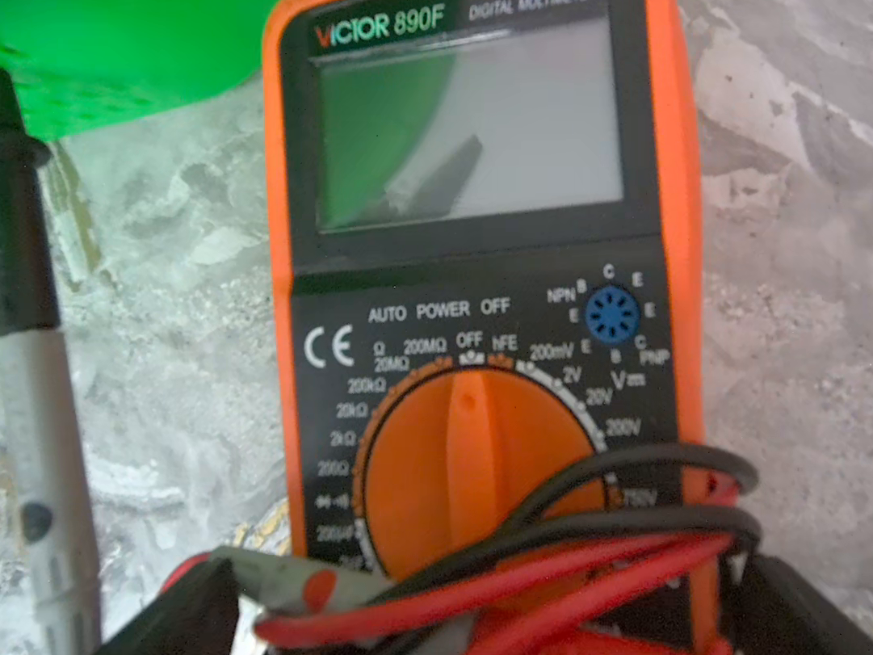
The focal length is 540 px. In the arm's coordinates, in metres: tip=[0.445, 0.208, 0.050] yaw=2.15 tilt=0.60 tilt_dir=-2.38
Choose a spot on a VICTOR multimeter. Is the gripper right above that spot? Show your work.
VICTOR multimeter: pixel (481, 99)
Spot straight below the gripper: (493, 592)
Error right in the image ~ -0.002 m
Error up in the image ~ 0.083 m
Image right, in the arm's axes = (cos(yaw), sin(yaw)) = (cos(2.15), sin(2.15)) = (-0.547, 0.837)
Image up, in the arm's axes = (-sin(yaw), cos(yaw)) = (-0.837, -0.547)
Move = error right * image right + error up * image up = -0.002 * (-0.547, 0.837) + 0.083 * (-0.837, -0.547) = (-0.068, -0.047) m
Target = tip + move = (0.445, 0.208) + (-0.068, -0.047) = (0.377, 0.161) m
Length of the move = sqrt((-0.068)**2 + (-0.047)**2) = 0.083 m
Lined up (within 0.02 m)? 0.083 >= 0.02, so no
